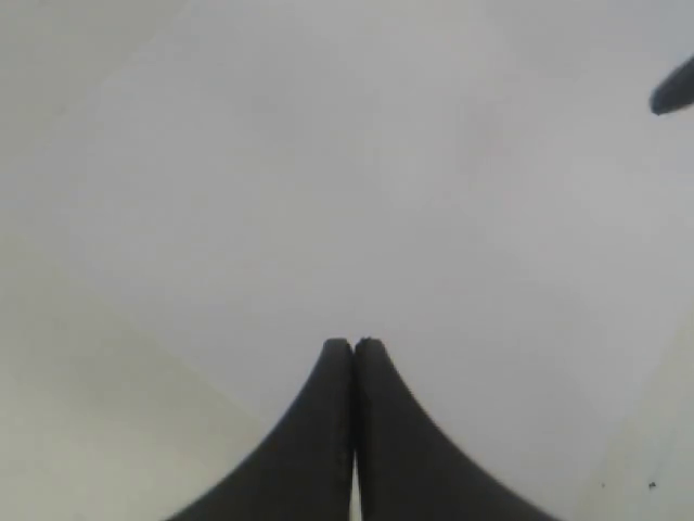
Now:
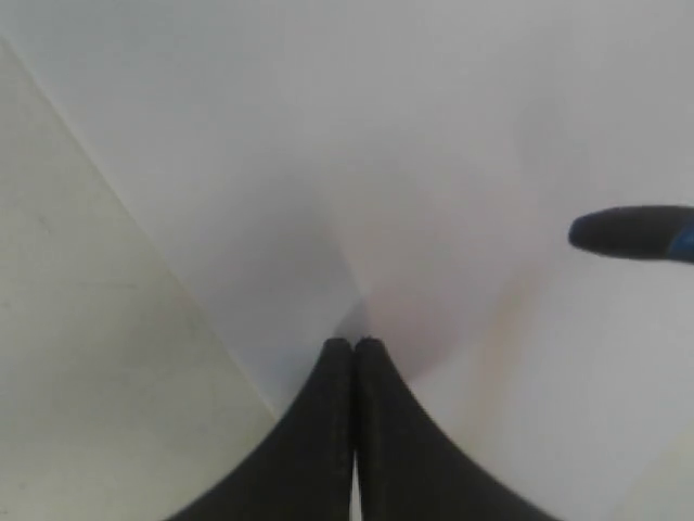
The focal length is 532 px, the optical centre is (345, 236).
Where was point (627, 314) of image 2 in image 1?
[550, 271]
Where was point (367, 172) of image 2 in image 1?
[276, 226]
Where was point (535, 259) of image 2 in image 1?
[443, 250]
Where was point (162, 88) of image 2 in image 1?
[111, 216]
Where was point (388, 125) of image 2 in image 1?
[283, 188]
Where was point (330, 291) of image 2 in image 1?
[274, 319]
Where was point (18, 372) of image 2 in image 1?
[65, 430]
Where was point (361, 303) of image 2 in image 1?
[302, 322]
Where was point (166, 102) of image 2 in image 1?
[116, 224]
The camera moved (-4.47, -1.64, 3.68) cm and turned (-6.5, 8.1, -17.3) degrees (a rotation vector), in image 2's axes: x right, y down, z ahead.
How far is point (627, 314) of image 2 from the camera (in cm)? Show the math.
Same point in image 1: (550, 271)
Lens distortion: small
Corrected for the turn = (550, 271) rotated by (6.5, -8.1, 17.3) degrees = (458, 257)
Shift in x = 458 - 627 = -169 px
Pixels from centre = 458 - 345 = 113 px
Depth = (focal length · move right - pixels from centre · move ahead) / shift = (532 · (-4.47) - 113 · 3.68) / (-169) = (-2378.04 - 415.84) / (-169) = -2793.88 / (-169) = 16.5 cm
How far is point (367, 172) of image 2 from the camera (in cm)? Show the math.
Same point in image 1: (276, 226)
Lens distortion: small
Corrected for the turn = (276, 226) rotated by (6.5, -8.1, 17.3) degrees = (213, 132)
Shift in x = 213 - 367 = -154 px
Pixels from centre = 213 - 345 = -132 px
Depth = (focal length · move right - pixels from centre · move ahead) / shift = (532 · (-4.47) - (-132) · 3.68) / (-154) = (-2378.04 - (-485.76)) / (-154) = -1892.28 / (-154) = 12.3 cm
